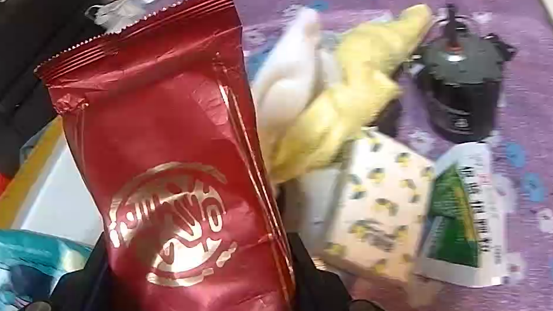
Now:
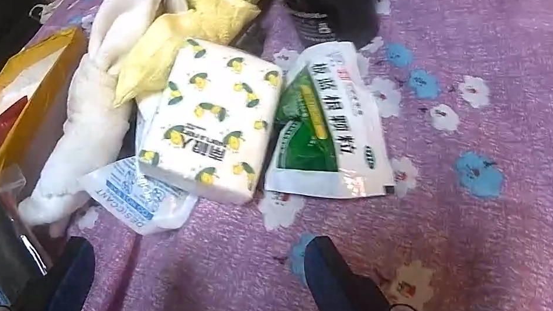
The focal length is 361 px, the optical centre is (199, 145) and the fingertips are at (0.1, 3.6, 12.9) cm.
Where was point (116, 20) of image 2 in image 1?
[274, 87]
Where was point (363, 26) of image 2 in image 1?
[487, 119]
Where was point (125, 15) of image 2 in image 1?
[285, 83]
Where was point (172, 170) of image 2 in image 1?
[354, 262]
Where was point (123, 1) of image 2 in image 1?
[285, 69]
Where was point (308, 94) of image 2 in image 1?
[460, 198]
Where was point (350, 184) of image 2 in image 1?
[482, 276]
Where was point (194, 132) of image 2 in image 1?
[373, 227]
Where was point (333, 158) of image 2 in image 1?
[476, 257]
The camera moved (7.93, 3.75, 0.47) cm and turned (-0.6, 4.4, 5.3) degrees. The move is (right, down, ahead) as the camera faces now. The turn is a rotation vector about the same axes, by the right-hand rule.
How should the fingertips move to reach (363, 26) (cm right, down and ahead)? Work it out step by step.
In image 1: (487, 119)
Lens distortion: too large to triangulate
Estimated depth ≈ 19.2 cm
Right of the camera ≈ 9.9 cm
Down from the camera ≈ -7.2 cm
Offset = (right, down, depth) − fingertips = (9.9, -7.2, 19.2) − (0.1, 3.6, 12.9) = (9.8, -10.8, 6.3) cm
Would the fingertips close on that exact spot? no
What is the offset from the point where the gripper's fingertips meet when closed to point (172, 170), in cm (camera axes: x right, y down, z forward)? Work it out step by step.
In image 1: (354, 262)
Lens distortion: too large to triangulate
Estimated depth ≈ 15.8 cm
Right of the camera = (x − centre x) × depth ÷ focal length = (172 − 199) × 15.8 ÷ 361 = -1.2 cm
Down from the camera = (y − centre y) × depth ÷ focal length = (170 − 145) × 15.8 ÷ 361 = 1.1 cm
Offset = (right, down, depth) − fingertips = (-1.2, 1.1, 15.8) − (0.1, 3.6, 12.9) = (-1.3, -2.5, 2.9) cm
Would the fingertips close on that exact spot? no
